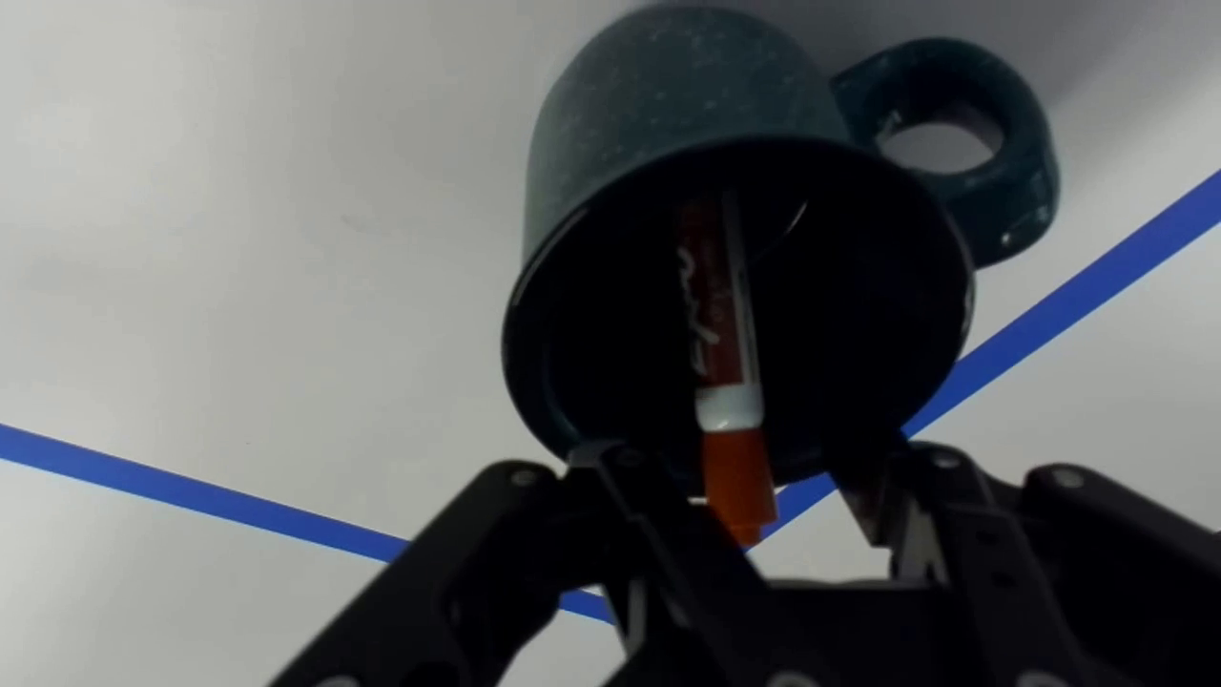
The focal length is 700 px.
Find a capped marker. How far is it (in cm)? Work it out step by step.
Position in the image: (721, 315)
Edge pixels: (697, 374), (758, 366)
Apparent size = sqrt((758 - 697)**2 + (374 - 366)**2) = 62 px
Physical size ~ 1.5 cm
Depth = focal length * physical size / apparent size = 700 * 1.5 / 62 = 16.9 cm
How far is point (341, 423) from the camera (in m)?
0.291
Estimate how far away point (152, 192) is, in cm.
21.3
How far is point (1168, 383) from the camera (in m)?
0.319
